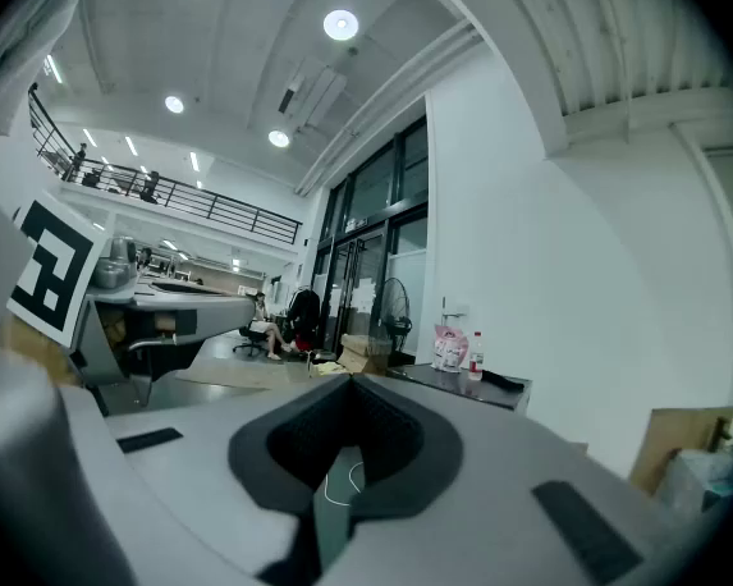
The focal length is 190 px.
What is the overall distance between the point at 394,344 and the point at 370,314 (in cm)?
109.9

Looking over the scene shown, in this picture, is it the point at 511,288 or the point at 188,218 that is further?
the point at 188,218

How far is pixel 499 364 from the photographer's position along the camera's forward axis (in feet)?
3.698

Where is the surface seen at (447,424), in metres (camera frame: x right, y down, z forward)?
(0.030, 0.049, 0.063)

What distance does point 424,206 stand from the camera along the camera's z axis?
218.9cm

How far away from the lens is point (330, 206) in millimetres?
4569

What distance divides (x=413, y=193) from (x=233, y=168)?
16.408 feet

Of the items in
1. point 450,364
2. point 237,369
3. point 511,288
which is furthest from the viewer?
point 237,369

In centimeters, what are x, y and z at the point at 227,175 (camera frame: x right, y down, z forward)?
(-373.6, -313.6, 394.3)

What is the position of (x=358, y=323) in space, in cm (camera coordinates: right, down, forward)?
(-11.2, 44.5, 283.7)

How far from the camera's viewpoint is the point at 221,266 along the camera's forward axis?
17.782 ft

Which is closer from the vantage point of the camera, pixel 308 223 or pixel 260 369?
pixel 260 369

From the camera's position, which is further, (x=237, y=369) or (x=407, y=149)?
(x=407, y=149)

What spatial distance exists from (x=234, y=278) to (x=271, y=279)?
139.6 cm

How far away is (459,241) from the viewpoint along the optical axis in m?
1.492

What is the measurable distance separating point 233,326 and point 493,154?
205.2cm

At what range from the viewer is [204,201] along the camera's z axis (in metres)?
3.648

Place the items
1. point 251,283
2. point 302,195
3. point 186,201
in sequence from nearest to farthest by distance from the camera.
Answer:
point 186,201, point 302,195, point 251,283

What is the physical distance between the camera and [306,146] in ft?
12.905

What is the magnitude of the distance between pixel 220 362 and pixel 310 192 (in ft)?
15.976

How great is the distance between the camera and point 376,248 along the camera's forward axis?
2.825 meters

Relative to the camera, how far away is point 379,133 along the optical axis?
2.906 m

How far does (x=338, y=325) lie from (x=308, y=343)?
0.745m
